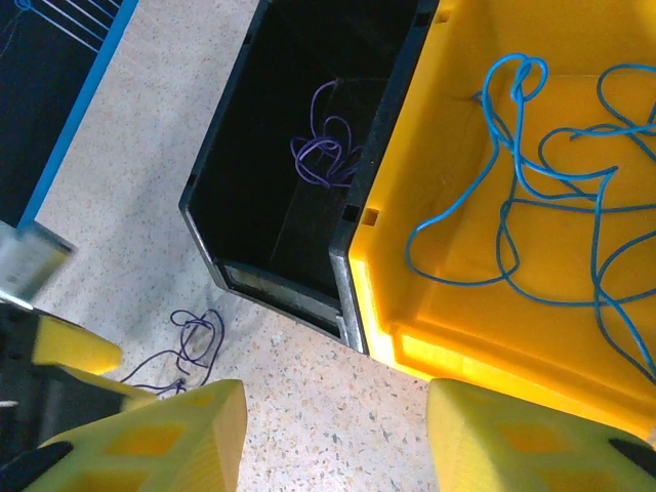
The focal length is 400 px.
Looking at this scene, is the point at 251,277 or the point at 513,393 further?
the point at 251,277

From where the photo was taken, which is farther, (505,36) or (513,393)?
(505,36)

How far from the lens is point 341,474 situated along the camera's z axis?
217 millimetres

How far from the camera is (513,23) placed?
0.599ft

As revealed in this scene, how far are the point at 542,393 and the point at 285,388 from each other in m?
0.154

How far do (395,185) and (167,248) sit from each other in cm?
26.2

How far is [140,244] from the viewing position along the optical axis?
379 mm

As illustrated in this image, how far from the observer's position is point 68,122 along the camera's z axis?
58.1cm

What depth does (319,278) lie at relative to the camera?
0.841 ft

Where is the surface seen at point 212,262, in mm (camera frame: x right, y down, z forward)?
(-71, 8, 245)

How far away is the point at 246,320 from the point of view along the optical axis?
0.283 meters

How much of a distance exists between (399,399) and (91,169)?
454 mm

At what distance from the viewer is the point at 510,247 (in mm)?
196

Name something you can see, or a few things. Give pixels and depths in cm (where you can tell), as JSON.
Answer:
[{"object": "black bin", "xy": [231, 154], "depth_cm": 23.7}, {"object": "purple wire", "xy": [325, 154]}, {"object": "yellow bin", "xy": [431, 318], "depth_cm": 20.5}, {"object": "blue wire", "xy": [503, 217]}]

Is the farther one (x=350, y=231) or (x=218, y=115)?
(x=218, y=115)

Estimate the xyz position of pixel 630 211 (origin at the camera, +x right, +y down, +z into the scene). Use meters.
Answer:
(0.133, -0.017, 0.175)

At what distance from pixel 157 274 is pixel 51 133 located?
0.392m

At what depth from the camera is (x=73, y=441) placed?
2.55 inches
